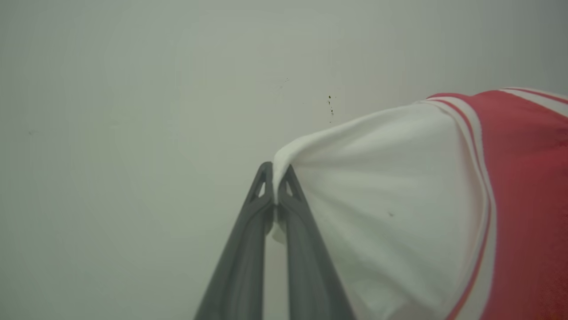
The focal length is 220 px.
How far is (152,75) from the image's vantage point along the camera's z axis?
34.9 cm
